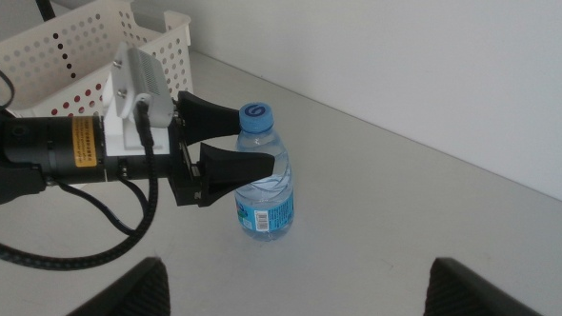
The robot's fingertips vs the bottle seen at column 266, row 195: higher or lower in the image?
lower
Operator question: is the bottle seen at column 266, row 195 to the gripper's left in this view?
yes
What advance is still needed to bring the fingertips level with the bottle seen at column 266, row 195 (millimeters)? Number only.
304
